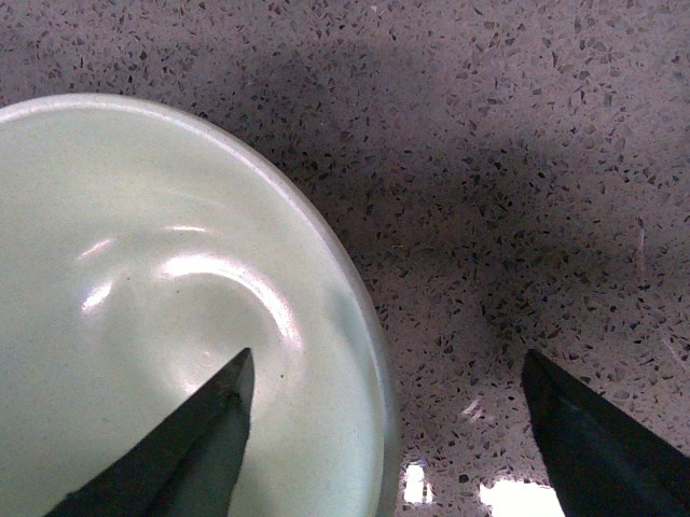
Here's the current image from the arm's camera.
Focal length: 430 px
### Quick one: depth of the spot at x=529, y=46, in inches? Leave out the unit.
5

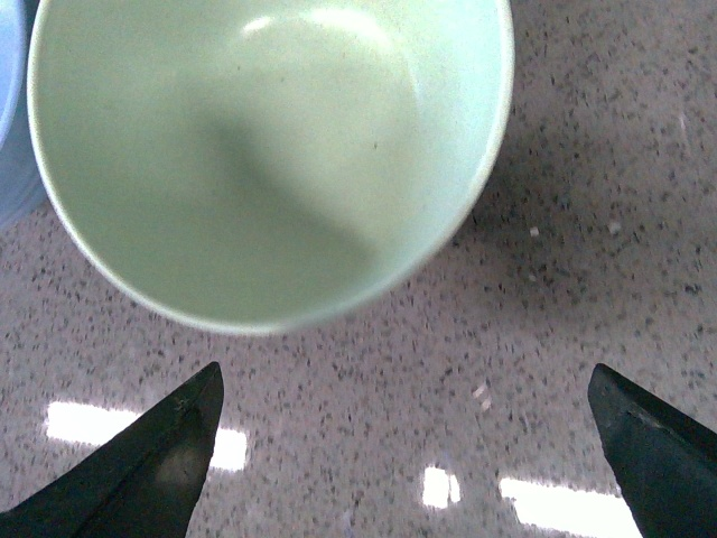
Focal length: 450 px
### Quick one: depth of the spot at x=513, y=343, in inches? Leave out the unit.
6

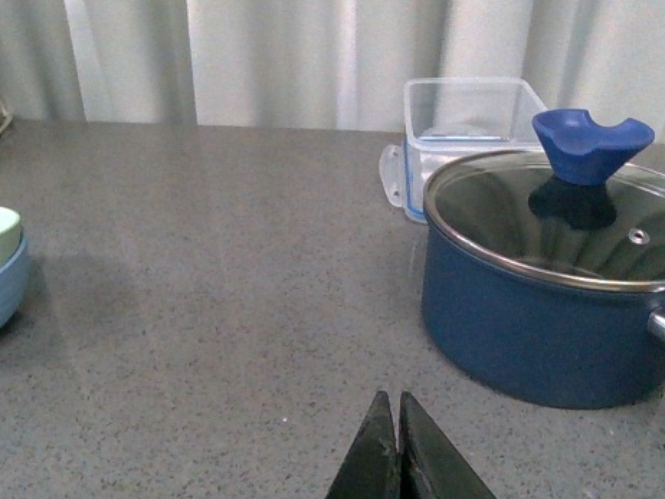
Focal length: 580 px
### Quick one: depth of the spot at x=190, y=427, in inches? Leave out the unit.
12

